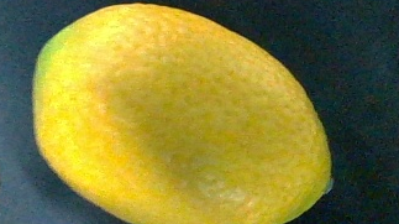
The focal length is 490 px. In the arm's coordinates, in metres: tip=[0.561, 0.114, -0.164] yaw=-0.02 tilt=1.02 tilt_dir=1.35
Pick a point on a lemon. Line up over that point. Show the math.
Lemon: pixel (178, 122)
Where the gripper would land: (183, 189)
Gap right in the picture ≈ -0.003 m
Gap up in the picture ≈ 0.014 m
Picture right, in the arm's axes = (cos(yaw), sin(yaw)) = (cos(-0.02), sin(-0.02)) = (1.000, -0.020)
Picture up, in the arm's axes = (-sin(yaw), cos(yaw)) = (0.020, 1.000)
Move = gap right · picture right + gap up · picture up = -0.003 · (1.000, -0.020) + 0.014 · (0.020, 1.000) = (-0.003, 0.014) m
Target = tip + move = (0.561, 0.114) + (-0.003, 0.014) = (0.558, 0.128) m
Distance to move = √((-0.003)² + 0.014²) = 0.014 m
Lined up to begin with (within 0.02 m)? 0.014 < 0.02, so yes
